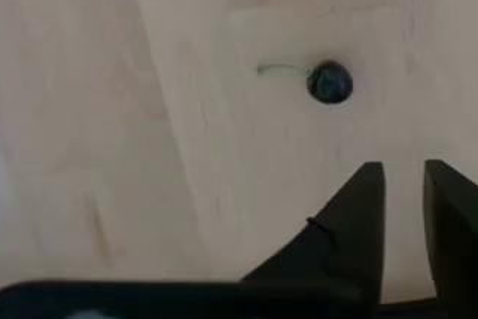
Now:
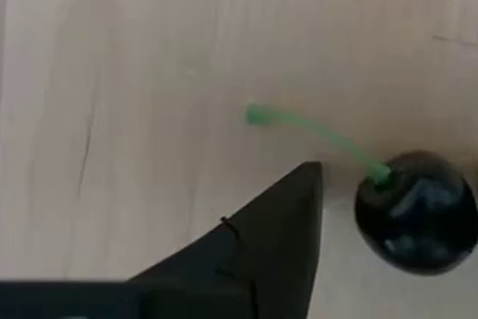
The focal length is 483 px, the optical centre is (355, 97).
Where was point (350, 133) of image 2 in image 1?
[298, 63]
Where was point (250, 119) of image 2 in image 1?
[259, 72]
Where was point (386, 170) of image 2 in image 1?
[312, 70]
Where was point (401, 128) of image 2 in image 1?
[316, 54]
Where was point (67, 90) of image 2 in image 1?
[187, 84]
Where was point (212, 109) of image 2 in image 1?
[243, 72]
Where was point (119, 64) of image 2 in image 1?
[203, 67]
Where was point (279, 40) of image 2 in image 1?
[259, 38]
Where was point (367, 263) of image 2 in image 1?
[323, 111]
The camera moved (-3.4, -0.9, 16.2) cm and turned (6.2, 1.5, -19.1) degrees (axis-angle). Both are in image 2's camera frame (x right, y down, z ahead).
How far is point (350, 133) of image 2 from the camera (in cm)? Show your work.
Match in image 1: (298, 63)
Lens distortion: small
With the camera's turn undone = (298, 63) rotated by (-6.2, -1.5, 19.1) degrees = (291, 95)
Disparity in x = 291 - 350 = -59 px
Pixels from centre = 291 - 355 = -64 px
Depth = (focal length * move right - pixels from centre * move ahead) / disparity = (483 * (-3.4) - (-64) * 16.2) / (-59) = (-1642.2 - (-1036.8)) / (-59) = -605.4 / (-59) = 10.3 cm
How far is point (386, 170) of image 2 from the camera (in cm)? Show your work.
Match in image 1: (312, 70)
Lens distortion: small
With the camera's turn undone = (312, 70) rotated by (-6.2, -1.5, 19.1) degrees = (302, 107)
Disparity in x = 302 - 386 = -84 px
Pixels from centre = 302 - 355 = -53 px
Depth = (focal length * move right - pixels from centre * move ahead) / disparity = (483 * (-3.4) - (-53) * 16.2) / (-84) = (-1642.2 - (-858.6)) / (-84) = -783.6 / (-84) = 9.3 cm
